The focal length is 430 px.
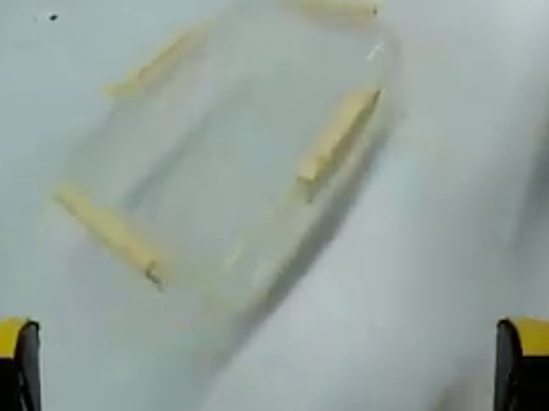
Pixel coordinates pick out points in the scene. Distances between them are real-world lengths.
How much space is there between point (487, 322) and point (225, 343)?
0.418 ft

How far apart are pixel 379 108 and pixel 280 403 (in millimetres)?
194

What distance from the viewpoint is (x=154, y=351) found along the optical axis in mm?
203

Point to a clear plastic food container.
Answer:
[233,142]

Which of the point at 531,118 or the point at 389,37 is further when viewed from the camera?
the point at 389,37

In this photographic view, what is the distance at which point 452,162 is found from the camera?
0.799ft

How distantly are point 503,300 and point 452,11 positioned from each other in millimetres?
264

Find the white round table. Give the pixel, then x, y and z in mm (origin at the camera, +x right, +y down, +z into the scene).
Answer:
(11, 142), at (-214, -42, 299)

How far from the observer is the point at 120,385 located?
0.19 metres

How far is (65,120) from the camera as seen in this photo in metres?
0.30

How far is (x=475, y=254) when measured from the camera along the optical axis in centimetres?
21.0

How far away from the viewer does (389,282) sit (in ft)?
0.69

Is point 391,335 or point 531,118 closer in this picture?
point 391,335

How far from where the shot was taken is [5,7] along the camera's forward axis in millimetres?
456

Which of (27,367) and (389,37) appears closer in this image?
(27,367)

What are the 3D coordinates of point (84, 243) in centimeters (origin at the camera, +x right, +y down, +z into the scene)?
(-11.4, 2.7, 24.2)

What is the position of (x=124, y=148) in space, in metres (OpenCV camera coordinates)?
(-0.103, -0.036, 0.281)

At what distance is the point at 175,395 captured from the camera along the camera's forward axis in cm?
18.9

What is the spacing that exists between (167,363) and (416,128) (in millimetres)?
202
